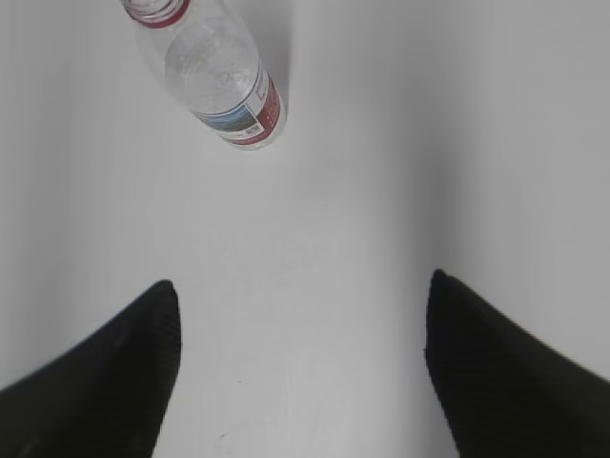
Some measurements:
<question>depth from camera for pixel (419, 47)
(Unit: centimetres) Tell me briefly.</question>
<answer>The z-distance from the camera to pixel (419, 47) is 41.7 cm.</answer>
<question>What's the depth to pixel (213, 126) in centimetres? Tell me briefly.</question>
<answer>Looking through the camera, pixel (213, 126) is about 32.7 cm away.</answer>
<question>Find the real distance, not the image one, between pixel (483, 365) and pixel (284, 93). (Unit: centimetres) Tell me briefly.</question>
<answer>Straight-line distance, pixel (483, 365) to pixel (284, 93): 36.7 cm.</answer>
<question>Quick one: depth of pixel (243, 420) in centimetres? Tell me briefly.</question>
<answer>The range from the camera to pixel (243, 420) is 40.6 cm.</answer>
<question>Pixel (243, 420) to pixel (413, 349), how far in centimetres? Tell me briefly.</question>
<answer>Pixel (243, 420) and pixel (413, 349) are 15.8 cm apart.</answer>
